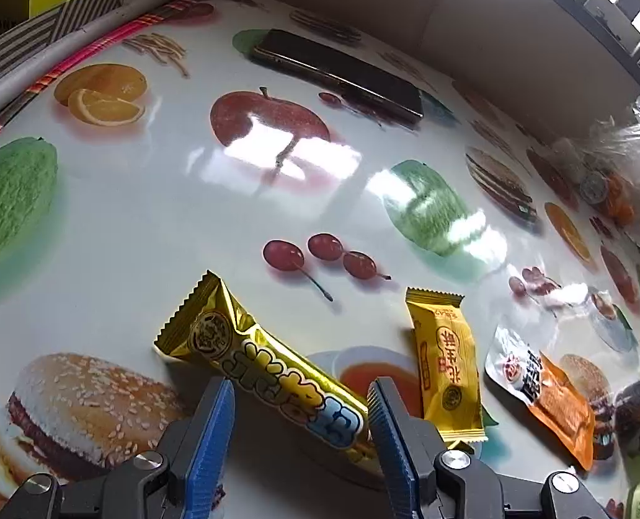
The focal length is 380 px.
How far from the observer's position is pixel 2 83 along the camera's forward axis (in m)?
0.186

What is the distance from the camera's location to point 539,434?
185 millimetres

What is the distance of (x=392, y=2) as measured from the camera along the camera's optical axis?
43.1cm

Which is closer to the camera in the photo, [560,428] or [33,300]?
[33,300]

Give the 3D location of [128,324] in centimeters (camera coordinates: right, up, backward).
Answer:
(-7.6, -2.5, -13.7)

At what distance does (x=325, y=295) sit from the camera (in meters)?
0.182

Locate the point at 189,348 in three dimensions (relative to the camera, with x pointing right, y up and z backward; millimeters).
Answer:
(-48, -32, -131)

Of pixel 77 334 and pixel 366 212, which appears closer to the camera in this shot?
pixel 77 334

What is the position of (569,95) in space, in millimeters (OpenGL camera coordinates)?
(391, 264, -465)

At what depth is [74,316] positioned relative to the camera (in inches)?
5.06

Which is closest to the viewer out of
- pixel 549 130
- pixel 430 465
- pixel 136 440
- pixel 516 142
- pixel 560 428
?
pixel 430 465

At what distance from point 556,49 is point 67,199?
614 mm

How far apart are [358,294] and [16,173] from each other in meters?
0.192

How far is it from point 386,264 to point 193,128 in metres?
0.139

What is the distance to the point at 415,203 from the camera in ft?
0.825

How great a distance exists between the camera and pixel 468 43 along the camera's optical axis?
1.489 feet

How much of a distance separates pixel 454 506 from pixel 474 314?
0.541 ft

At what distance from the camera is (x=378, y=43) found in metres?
0.436

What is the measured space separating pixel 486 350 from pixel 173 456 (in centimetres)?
18.4

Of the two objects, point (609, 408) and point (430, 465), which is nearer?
point (430, 465)

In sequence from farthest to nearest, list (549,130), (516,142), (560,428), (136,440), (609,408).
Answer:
(549,130) > (516,142) > (609,408) > (560,428) > (136,440)

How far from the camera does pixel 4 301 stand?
118 millimetres

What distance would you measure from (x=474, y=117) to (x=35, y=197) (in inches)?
17.10
